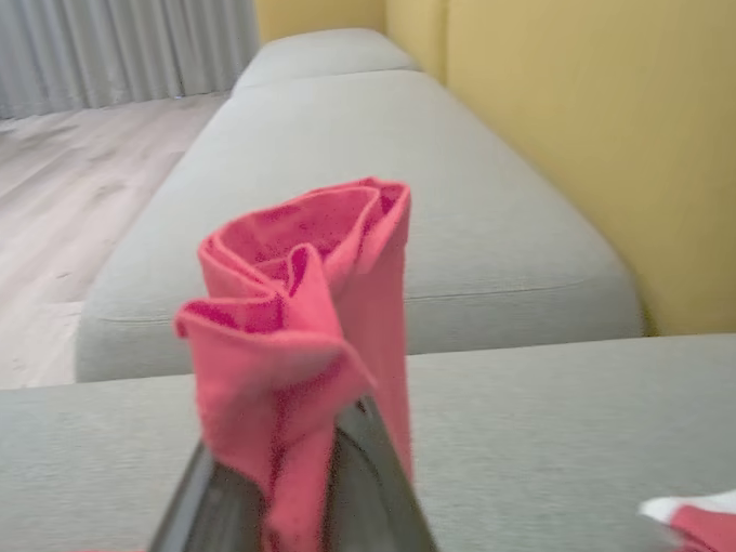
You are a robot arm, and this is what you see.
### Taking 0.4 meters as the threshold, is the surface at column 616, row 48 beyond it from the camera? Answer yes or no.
yes

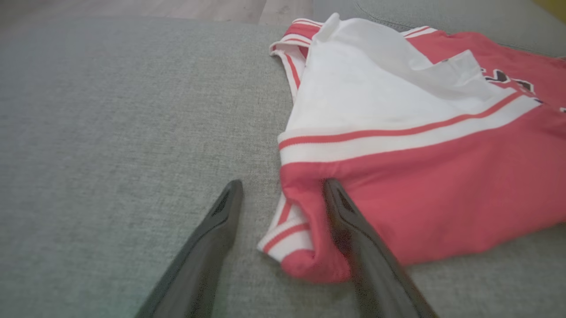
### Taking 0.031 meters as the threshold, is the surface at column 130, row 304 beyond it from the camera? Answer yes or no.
yes

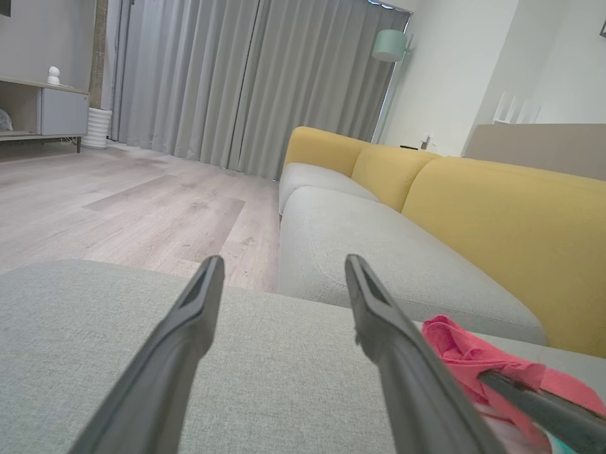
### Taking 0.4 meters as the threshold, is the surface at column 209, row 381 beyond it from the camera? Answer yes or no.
no

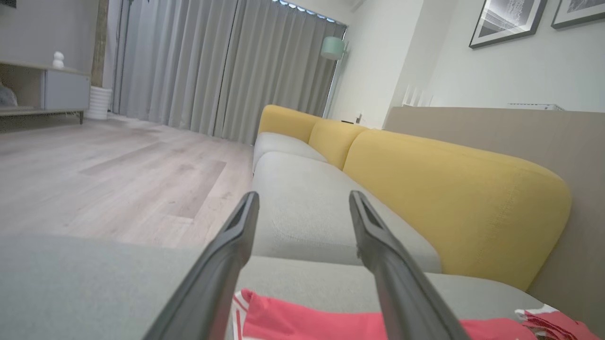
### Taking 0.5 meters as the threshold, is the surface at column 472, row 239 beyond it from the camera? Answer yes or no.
yes

